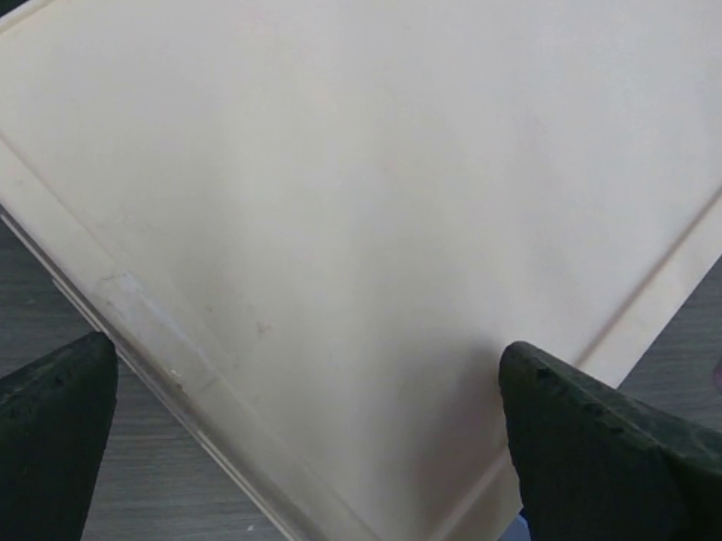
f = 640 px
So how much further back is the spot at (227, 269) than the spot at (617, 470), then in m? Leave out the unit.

0.058

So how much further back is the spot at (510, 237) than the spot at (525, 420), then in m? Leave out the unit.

0.037

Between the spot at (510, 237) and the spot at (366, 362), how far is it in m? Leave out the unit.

0.051

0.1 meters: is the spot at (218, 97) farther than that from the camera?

Yes

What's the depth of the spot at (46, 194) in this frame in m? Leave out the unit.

0.148

